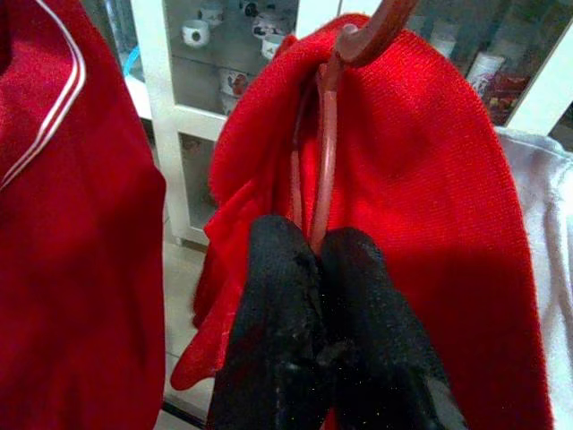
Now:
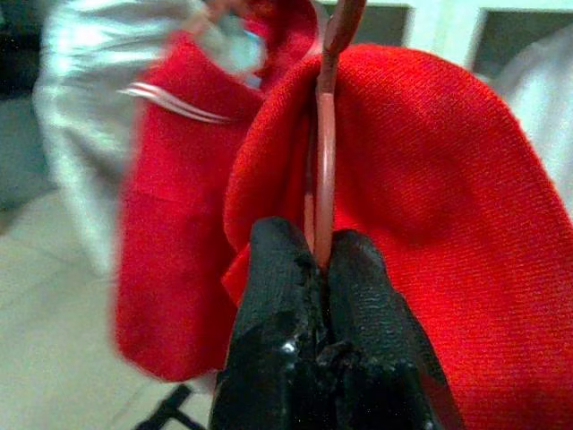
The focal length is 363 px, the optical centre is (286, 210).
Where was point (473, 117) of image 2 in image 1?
moved
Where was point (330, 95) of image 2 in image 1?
moved
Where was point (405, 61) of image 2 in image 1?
moved
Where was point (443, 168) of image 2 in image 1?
moved
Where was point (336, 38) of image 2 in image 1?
on the gripper
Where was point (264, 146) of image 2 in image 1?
moved
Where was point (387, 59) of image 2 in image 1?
moved
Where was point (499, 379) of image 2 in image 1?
moved
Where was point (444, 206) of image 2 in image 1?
moved
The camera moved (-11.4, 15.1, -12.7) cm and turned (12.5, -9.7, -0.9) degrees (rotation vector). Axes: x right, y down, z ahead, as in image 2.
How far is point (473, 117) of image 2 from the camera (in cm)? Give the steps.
In image 1: it moved, so can't triangulate
Estimated depth ≈ 9.0 cm
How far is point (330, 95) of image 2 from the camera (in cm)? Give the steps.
In image 1: it moved, so can't triangulate
Estimated depth ≈ 10.0 cm
